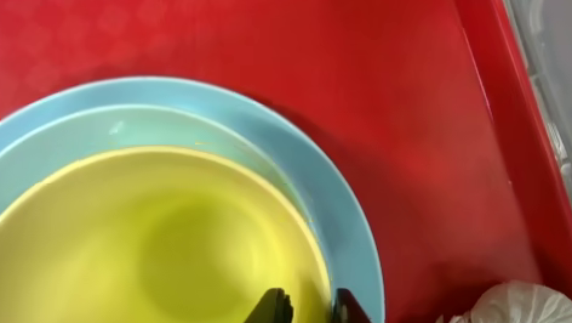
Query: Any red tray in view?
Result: yes
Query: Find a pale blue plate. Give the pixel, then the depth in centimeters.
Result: (355,242), 16cm
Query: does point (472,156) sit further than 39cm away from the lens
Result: no
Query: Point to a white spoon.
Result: not in the image
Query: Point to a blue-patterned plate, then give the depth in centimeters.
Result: not in the image
